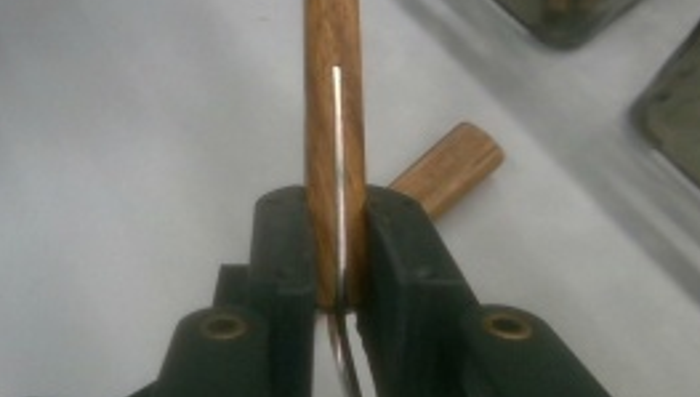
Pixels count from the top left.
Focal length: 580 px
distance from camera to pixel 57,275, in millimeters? Pixel 57,275 sits about 160 mm away.
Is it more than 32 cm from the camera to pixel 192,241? No.
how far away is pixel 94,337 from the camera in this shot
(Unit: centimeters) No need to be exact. Approximately 15 cm.
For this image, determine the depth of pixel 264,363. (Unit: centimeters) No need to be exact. The depth is 6 cm.
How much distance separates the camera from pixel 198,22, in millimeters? That's 196 mm.
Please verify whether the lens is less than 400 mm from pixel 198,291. Yes.
